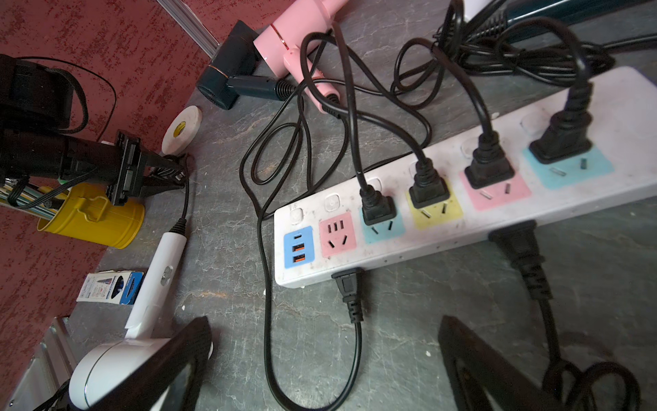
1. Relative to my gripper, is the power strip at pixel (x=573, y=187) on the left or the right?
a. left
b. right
b
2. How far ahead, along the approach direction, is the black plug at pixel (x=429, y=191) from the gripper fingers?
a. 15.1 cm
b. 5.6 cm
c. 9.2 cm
c
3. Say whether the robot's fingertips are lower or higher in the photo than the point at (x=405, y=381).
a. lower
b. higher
b
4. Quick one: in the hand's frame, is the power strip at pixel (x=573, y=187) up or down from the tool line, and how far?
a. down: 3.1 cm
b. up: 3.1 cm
b
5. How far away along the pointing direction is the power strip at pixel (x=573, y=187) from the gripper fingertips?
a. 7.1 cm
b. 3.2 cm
a
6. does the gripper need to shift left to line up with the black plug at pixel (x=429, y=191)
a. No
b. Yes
a
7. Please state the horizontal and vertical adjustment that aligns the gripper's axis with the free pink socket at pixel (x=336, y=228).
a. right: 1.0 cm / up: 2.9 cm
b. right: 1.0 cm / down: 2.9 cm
b
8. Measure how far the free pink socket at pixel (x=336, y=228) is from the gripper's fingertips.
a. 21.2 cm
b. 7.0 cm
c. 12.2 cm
c
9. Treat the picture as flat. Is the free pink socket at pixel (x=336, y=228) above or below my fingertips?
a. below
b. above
b
